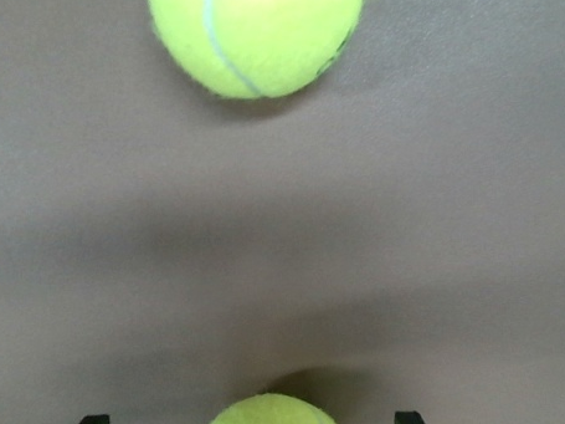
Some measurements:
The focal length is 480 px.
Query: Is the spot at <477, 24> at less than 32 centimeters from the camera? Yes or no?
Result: yes
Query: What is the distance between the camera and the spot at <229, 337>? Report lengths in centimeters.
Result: 20.9 centimeters
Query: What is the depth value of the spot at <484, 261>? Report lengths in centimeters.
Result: 19.9 centimeters
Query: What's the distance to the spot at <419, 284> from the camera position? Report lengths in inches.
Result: 7.9 inches
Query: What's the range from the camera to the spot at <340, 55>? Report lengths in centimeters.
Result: 18.8 centimeters
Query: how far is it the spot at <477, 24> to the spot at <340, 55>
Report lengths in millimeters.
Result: 52 millimeters
